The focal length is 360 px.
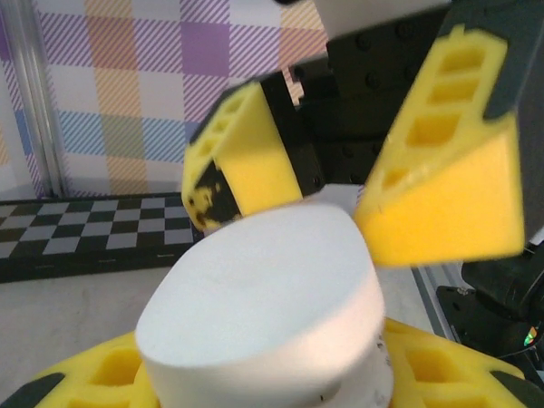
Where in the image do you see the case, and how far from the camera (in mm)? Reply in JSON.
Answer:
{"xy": [259, 290], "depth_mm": 57}

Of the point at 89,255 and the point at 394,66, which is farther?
the point at 89,255

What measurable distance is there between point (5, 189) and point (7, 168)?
0.135ft

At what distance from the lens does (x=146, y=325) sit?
57 millimetres

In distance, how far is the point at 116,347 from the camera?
68 millimetres

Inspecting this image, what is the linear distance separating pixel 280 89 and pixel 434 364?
0.124 meters

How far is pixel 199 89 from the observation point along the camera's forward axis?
2.178 feet

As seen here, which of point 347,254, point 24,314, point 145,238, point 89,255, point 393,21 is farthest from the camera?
point 145,238

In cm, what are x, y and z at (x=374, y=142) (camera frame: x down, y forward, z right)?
(-2.7, 15.5, 4.4)

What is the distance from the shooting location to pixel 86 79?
680 mm

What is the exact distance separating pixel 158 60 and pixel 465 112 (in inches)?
26.47

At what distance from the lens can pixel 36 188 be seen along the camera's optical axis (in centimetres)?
73.9

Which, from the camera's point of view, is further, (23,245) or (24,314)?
(23,245)

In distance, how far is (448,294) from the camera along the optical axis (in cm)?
49.8

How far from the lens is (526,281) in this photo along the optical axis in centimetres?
33.7

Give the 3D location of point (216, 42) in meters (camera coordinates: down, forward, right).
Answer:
(-0.287, 0.625, -0.099)

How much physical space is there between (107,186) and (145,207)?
21.8 cm

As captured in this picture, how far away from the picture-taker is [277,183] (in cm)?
15.7
